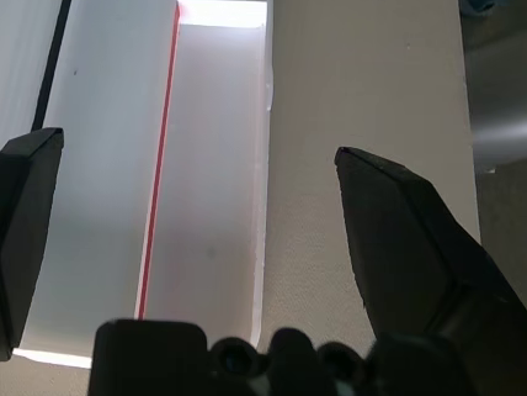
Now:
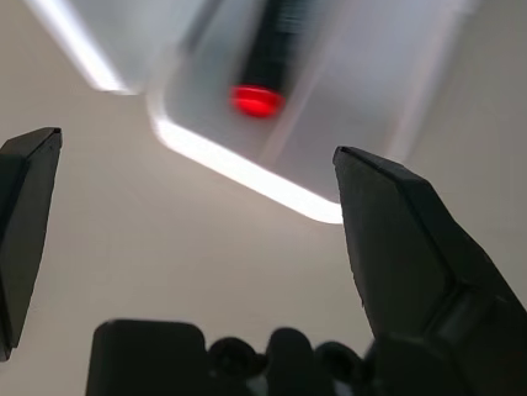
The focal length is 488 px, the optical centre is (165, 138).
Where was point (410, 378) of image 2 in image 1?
on the gripper
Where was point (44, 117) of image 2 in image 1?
out of view
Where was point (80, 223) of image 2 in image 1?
out of view
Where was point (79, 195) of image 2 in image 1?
out of view
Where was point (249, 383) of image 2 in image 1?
on the gripper
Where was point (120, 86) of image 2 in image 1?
out of view
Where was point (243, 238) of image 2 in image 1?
out of view
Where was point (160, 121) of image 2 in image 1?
hidden
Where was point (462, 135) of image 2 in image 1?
[317, 225]
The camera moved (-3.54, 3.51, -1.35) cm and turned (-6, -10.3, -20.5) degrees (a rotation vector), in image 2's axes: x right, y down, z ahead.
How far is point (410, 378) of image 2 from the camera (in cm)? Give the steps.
Same point in image 1: it moves with the camera, so can't triangulate
Depth ≈ 5.7 cm
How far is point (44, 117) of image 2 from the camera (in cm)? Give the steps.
Same point in image 1: out of view, so can't triangulate
Depth ≈ 19.0 cm
